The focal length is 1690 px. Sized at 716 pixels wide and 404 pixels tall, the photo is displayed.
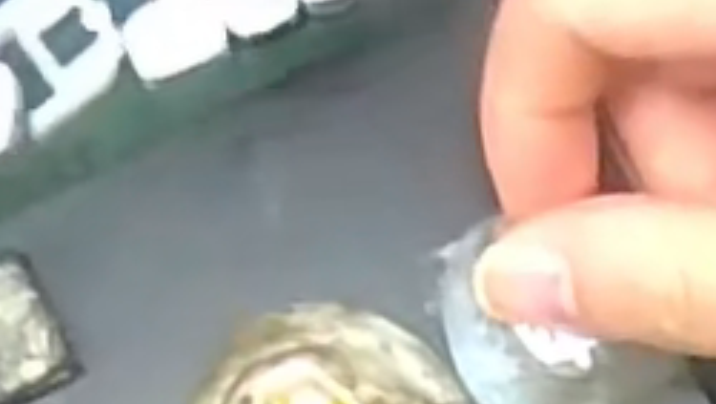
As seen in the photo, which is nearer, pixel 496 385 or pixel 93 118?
pixel 496 385

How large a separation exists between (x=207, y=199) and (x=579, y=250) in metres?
0.061

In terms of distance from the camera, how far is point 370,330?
0.815 ft

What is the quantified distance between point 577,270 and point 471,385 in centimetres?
2.8

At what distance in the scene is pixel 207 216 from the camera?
0.257 meters

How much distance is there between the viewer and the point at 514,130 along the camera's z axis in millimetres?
230

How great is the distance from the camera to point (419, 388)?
0.794 feet

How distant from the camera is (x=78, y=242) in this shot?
257 millimetres

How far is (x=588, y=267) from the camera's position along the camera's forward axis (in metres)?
0.227

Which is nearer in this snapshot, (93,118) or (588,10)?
(588,10)

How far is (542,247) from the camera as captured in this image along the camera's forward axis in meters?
0.231

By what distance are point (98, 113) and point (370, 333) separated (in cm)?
6.8

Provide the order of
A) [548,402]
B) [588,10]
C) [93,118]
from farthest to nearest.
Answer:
[93,118], [548,402], [588,10]

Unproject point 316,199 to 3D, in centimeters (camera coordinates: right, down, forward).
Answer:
(-0.6, 0.0, 25.7)

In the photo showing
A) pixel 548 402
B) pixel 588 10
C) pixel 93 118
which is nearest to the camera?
pixel 588 10

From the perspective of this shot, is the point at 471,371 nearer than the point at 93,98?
Yes

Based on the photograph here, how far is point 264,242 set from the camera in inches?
10.05

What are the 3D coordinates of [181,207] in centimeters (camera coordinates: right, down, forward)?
(-2.7, 0.1, 25.8)

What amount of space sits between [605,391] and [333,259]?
0.045 m

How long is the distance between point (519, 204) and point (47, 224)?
2.90 inches

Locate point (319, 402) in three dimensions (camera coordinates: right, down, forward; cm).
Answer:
(-0.5, 2.8, 23.9)

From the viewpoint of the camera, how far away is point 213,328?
251mm
